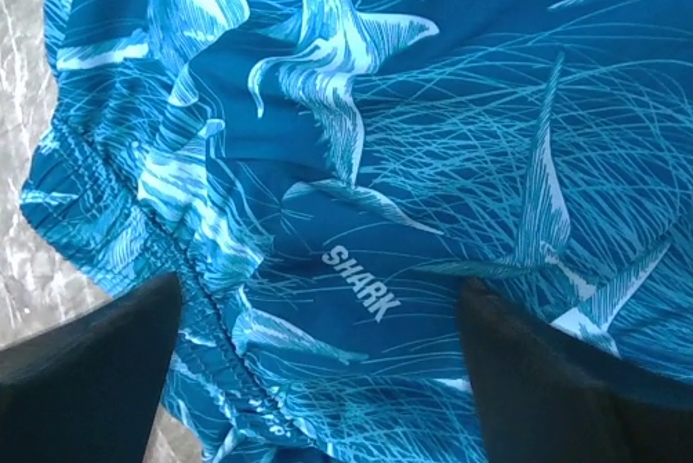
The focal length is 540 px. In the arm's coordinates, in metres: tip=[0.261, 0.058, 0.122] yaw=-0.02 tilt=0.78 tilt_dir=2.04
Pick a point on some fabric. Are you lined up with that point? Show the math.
Fabric: pixel (341, 105)
Spot straight below the gripper: (324, 282)
Error right in the picture ~ 0.006 m
Error up in the picture ~ 0.049 m
Picture right, in the arm's axes = (cos(yaw), sin(yaw)) = (cos(-0.02), sin(-0.02)) = (1.000, -0.020)
Picture up, in the arm's axes = (-sin(yaw), cos(yaw)) = (0.020, 1.000)
Move = error right * picture right + error up * picture up = 0.006 * (1.000, -0.020) + 0.049 * (0.020, 1.000) = (0.007, 0.049) m
Goal = tip + move = (0.261, 0.058) + (0.007, 0.049) = (0.268, 0.107) m
Length of the move = sqrt(0.007**2 + 0.049**2) = 0.049 m
Lined up (within 0.02 m)? 0.049 >= 0.02, so no
